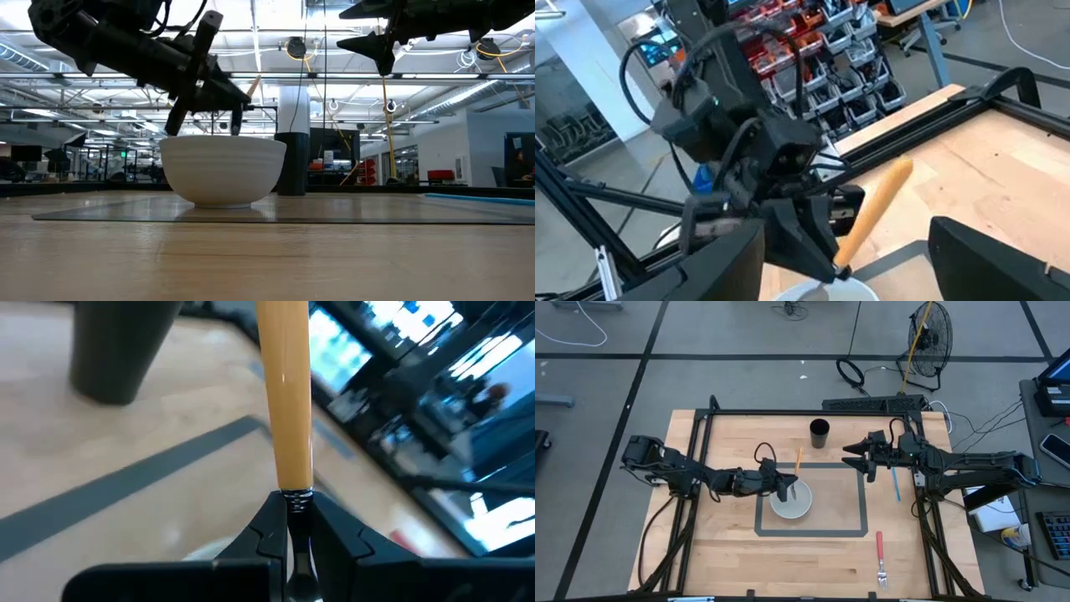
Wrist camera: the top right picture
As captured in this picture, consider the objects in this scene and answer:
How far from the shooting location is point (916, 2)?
2199 millimetres

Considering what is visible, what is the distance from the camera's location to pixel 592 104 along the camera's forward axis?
5.13 metres

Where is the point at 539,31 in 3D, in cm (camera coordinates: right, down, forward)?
(-323.4, -146.2, 479.9)

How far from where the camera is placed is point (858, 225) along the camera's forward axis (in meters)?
0.27

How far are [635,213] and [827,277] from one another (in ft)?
12.36

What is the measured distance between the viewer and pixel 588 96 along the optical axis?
200.61 inches

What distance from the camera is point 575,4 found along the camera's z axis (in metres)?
4.76

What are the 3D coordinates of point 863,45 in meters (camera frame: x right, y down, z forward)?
(0.352, -0.597, 2.214)

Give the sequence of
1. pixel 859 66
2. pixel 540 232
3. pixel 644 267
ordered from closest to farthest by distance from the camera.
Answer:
pixel 644 267
pixel 859 66
pixel 540 232

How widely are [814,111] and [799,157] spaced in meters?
1.99

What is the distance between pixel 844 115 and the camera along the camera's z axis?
7.713 ft

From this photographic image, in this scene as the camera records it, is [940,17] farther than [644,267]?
Yes

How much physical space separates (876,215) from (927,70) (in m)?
3.25

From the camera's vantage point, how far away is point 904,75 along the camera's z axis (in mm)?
3425

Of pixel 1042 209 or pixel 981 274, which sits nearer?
pixel 981 274

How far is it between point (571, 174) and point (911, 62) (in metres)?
3.42

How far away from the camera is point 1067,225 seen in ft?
1.31

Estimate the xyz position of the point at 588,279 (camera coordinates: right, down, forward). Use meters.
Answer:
(-1.552, 0.935, 2.762)

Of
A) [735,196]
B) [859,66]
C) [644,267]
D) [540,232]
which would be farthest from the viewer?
[540,232]

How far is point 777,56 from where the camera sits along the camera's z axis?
227.8cm

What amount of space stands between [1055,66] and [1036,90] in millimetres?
2223

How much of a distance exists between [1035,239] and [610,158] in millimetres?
5588
